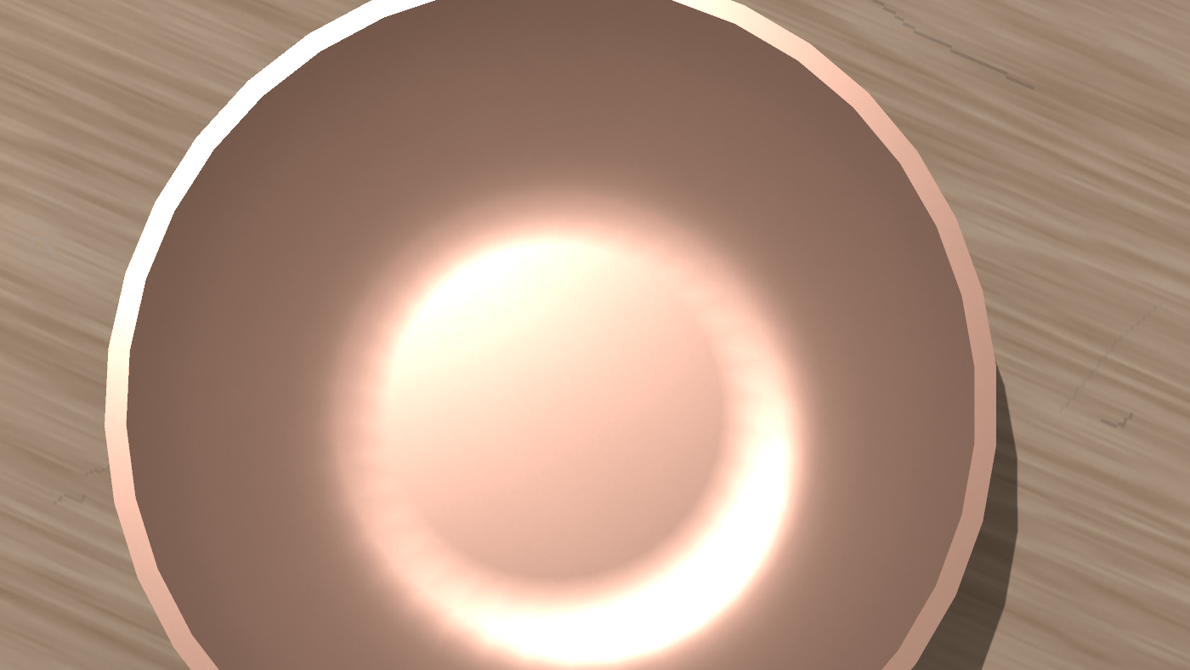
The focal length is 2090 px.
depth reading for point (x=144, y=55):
323 mm
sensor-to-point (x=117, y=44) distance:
323 mm
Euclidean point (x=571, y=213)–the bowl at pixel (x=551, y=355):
22 mm
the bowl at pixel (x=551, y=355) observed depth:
313 mm
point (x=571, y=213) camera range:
315 mm
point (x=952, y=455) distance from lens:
292 mm
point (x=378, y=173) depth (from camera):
311 mm
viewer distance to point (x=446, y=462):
311 mm
